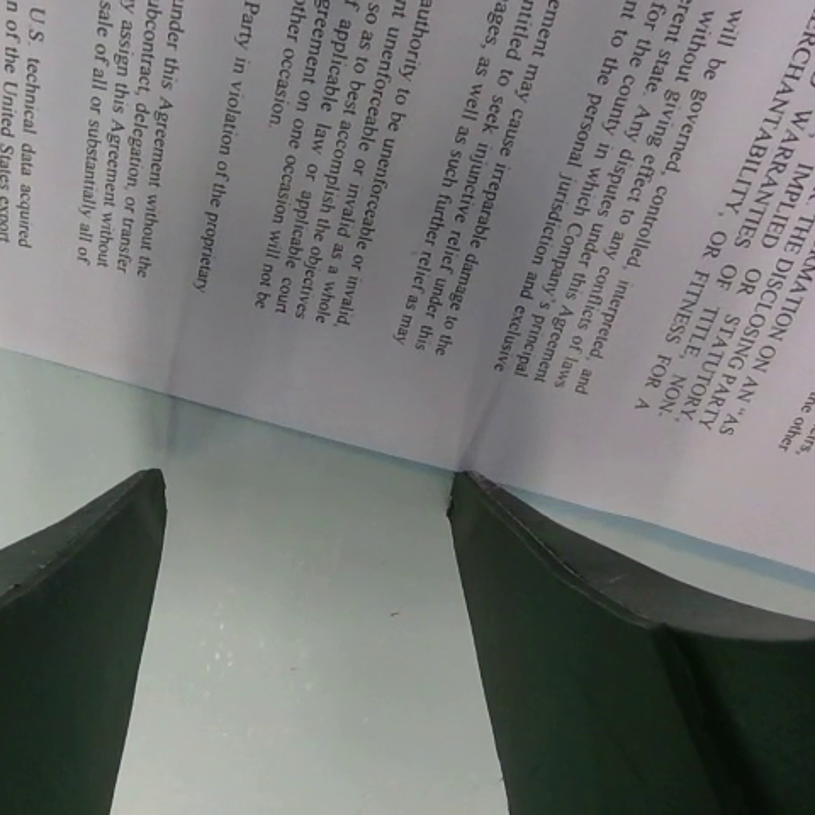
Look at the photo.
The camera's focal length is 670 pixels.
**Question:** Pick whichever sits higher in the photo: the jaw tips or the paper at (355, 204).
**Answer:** The paper at (355, 204) is higher in the photo.

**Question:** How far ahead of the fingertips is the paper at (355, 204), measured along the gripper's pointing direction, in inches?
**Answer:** Around 1.1 in forward.

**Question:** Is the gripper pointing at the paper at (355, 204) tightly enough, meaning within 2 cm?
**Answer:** No.

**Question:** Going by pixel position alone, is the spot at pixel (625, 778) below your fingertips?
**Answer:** Yes.

